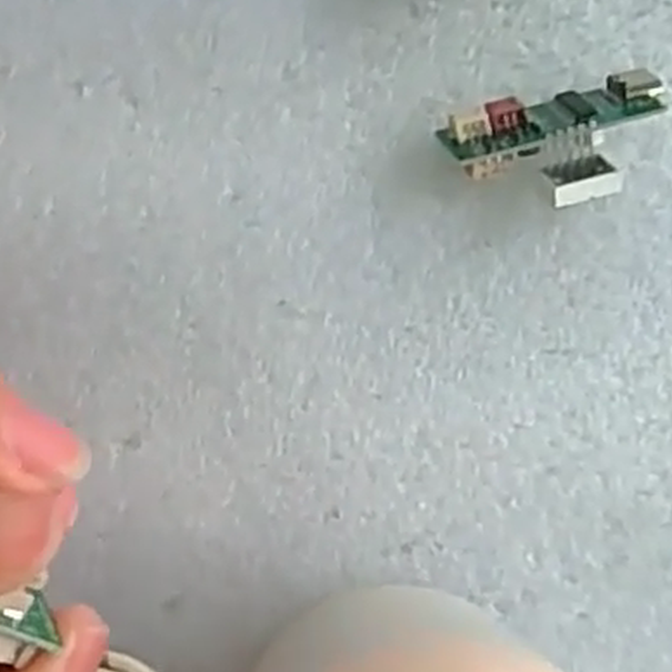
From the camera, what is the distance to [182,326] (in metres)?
0.173

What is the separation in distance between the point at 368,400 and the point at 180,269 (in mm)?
40

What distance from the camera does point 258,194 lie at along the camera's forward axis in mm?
177

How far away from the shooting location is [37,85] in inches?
7.08

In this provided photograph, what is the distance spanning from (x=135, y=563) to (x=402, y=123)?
90mm

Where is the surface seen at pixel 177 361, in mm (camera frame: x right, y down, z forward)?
(-27, 4, 172)

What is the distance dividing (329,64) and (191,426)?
71 mm

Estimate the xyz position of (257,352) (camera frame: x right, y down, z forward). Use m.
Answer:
(-0.014, 0.003, 0.172)

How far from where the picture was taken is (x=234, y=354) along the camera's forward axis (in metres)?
0.172

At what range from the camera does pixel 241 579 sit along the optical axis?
0.168 meters

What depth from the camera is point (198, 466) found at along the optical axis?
0.557 feet

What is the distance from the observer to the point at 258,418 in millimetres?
171

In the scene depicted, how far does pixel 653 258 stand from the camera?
0.176m

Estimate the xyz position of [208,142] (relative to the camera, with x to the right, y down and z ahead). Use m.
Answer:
(-0.023, -0.035, 0.178)

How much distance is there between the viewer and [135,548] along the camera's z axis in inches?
6.62

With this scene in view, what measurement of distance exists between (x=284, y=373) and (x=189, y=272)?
0.024 metres
